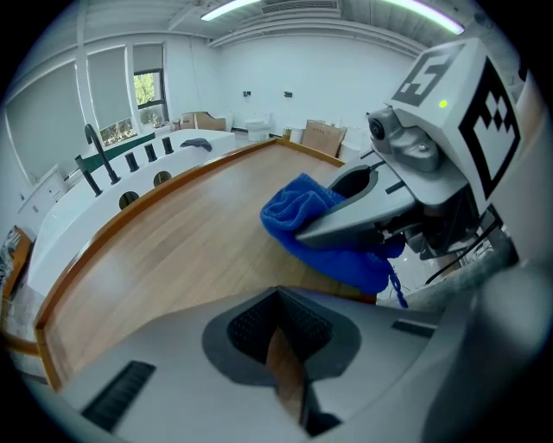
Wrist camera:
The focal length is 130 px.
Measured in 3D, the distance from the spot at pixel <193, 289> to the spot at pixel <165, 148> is 78.2 centimetres.
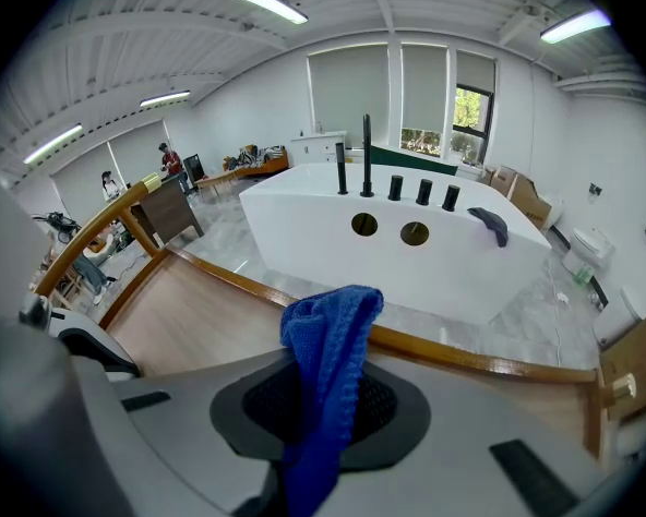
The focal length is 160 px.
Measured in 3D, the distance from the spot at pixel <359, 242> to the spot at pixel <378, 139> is 330.8 centimetres.
